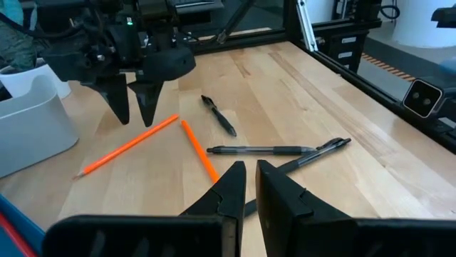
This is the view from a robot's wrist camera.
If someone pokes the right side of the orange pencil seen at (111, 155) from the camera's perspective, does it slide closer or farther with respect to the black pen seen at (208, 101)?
farther

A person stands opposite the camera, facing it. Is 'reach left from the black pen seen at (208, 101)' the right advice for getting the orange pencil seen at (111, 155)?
no

